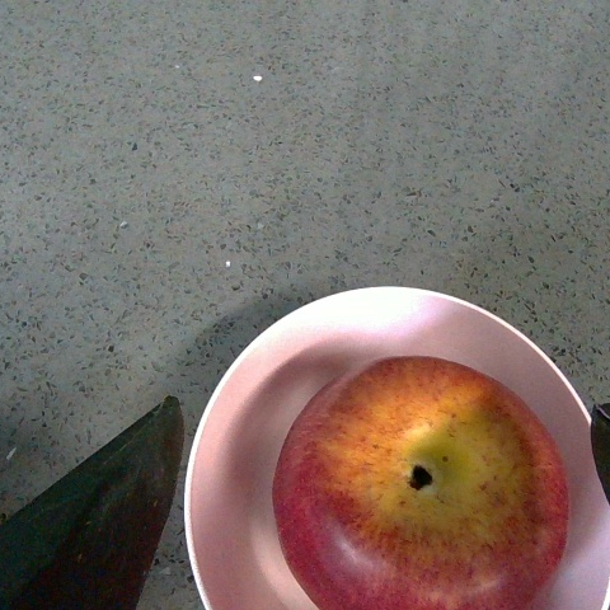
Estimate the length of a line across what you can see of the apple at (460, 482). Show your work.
True span ≈ 6.9 cm
Edge pixels: (272, 482), (566, 482)
Span in pixels = 566 − 272 = 294 px
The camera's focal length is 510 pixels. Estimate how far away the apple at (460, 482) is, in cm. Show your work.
Depth = focal length × true span / span in pixels = 510 × 6.9 / 294 = 12.0 cm
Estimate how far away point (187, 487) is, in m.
0.13
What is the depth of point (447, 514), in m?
0.11
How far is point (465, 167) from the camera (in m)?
0.25
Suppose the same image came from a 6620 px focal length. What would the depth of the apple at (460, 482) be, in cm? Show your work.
Depth = focal length × true span / span in pixels = 6620 × 6.9 / 294 = 155.4 cm
